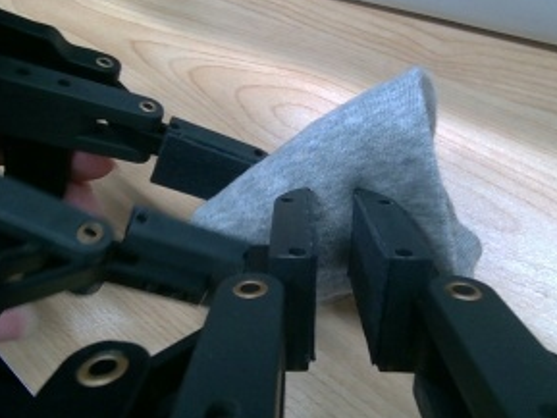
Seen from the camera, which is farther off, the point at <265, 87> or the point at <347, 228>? The point at <265, 87>.
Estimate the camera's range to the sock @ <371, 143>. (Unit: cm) 9 centimetres.
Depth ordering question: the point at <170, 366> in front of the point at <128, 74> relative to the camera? Yes.
